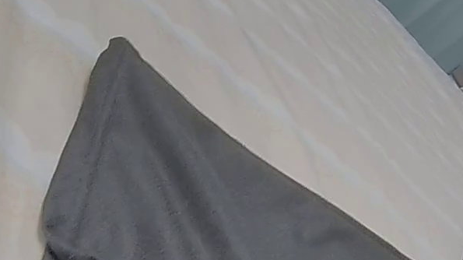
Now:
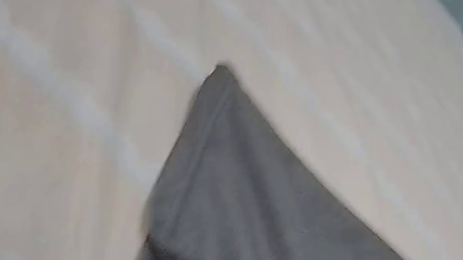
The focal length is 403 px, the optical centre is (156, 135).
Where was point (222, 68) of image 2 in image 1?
[118, 41]
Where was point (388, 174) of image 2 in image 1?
[317, 134]
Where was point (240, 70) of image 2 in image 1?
[137, 43]
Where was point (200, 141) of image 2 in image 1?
[100, 122]
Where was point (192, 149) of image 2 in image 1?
[92, 133]
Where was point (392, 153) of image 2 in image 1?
[318, 113]
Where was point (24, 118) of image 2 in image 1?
out of view
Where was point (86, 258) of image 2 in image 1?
out of view
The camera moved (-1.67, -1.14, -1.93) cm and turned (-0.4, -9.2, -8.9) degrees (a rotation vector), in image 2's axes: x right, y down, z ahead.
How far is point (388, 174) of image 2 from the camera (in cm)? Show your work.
Same point in image 1: (317, 134)
Lens distortion: too large to triangulate
Depth ≈ 30.1 cm
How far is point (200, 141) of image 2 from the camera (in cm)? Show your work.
Same point in image 1: (100, 122)
Lens distortion: small
With the camera's turn undone = (100, 122) rotated by (0.4, 9.2, 8.9) degrees = (168, 116)
Disparity in x = 168 - 200 = -32 px
Pixels from centre = 168 - 156 = 12 px
Depth = (focal length × move right - pixels from centre × move ahead) / disparity = (403 × (-1.67) - 12 × (-1.93)) / (-32) = (-673.01 - (-23.16)) / (-32) = -649.85 / (-32) = 20.3 cm
